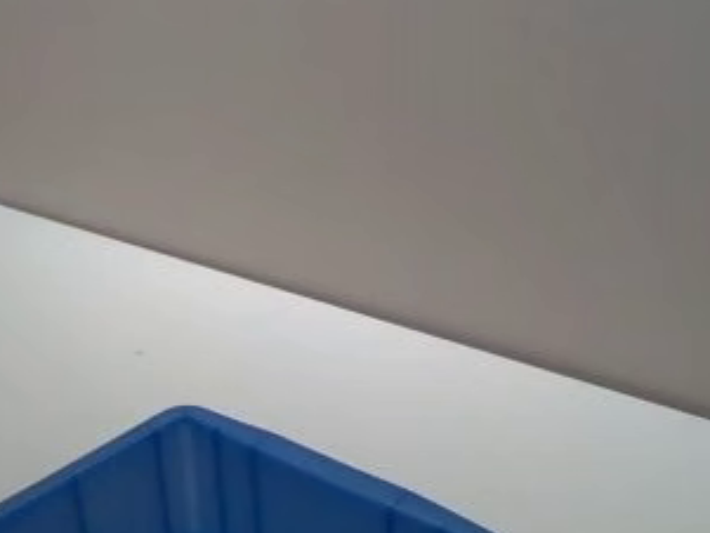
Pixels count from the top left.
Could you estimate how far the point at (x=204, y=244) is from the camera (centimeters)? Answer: About 76.2 cm from the camera.
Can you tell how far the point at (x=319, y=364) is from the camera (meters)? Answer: I'd say 0.610 m.
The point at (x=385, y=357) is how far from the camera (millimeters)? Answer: Roughly 617 mm.
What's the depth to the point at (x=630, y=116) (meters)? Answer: It's 0.530 m away.
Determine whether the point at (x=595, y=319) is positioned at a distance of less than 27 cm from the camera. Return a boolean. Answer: False
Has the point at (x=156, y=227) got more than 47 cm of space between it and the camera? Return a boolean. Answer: True
